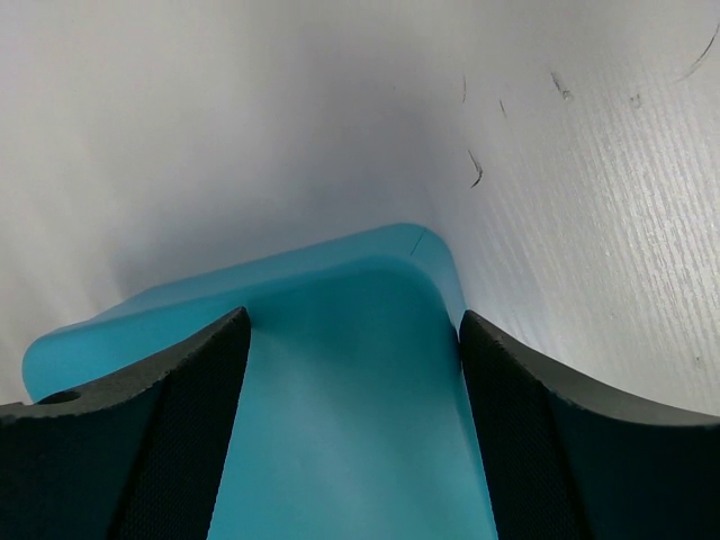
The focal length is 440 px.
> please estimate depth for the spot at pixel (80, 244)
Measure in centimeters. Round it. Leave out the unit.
25
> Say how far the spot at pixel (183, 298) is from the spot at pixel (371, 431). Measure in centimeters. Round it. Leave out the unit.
8
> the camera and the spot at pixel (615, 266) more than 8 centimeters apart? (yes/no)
Yes.
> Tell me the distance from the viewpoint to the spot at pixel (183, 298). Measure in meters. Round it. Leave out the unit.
0.17
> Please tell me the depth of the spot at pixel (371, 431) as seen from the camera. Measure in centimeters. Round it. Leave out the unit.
15
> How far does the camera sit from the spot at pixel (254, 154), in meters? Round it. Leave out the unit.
0.20
